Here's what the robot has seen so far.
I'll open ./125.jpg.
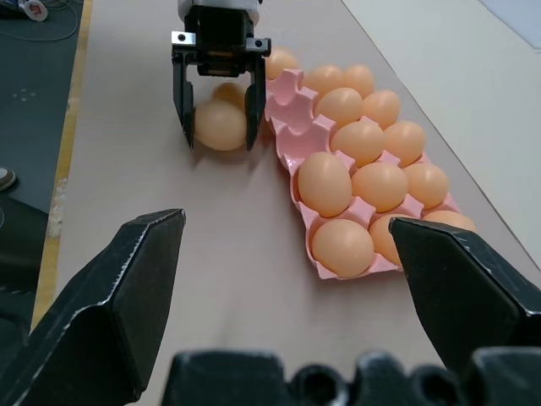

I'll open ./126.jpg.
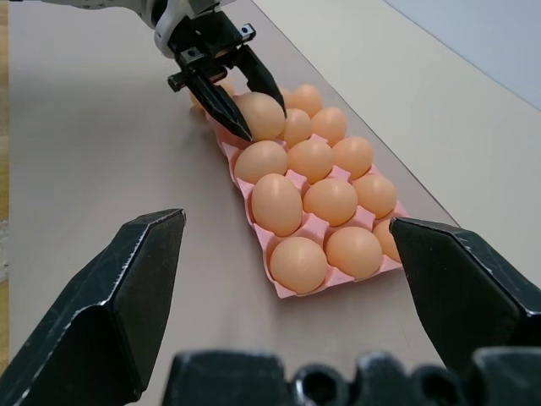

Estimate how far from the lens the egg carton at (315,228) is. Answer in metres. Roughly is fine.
It's 0.25 m away.
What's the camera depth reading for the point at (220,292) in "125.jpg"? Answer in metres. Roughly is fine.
Around 0.22 m.
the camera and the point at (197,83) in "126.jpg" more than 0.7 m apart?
No.
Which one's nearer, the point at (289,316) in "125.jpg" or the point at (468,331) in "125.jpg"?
I'd say the point at (468,331) in "125.jpg".
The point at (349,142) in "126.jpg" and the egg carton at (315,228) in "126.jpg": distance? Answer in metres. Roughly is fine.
Roughly 0.10 m.
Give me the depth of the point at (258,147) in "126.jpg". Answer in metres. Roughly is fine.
0.28 m, roughly.
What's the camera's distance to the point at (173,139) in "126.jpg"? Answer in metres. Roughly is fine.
0.34 m.
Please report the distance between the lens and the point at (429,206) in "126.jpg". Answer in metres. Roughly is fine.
0.34 m from the camera.
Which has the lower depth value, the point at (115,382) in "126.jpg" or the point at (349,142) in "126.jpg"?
Looks like the point at (115,382) in "126.jpg".
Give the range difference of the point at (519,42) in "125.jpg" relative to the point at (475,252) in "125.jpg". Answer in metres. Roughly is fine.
0.47 m.
